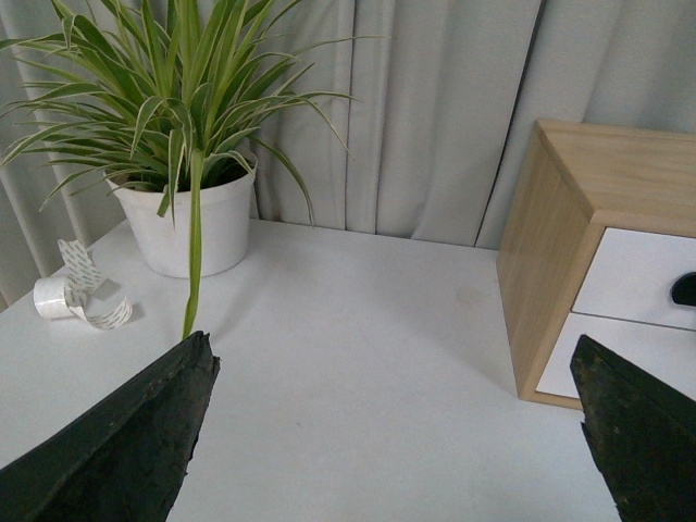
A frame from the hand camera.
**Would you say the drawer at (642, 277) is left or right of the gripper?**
Right

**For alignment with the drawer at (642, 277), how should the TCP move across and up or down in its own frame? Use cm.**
21.8 cm right and 10.3 cm down

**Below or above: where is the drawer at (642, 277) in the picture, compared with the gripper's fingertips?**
Above

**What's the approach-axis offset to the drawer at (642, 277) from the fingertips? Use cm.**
20.5 cm

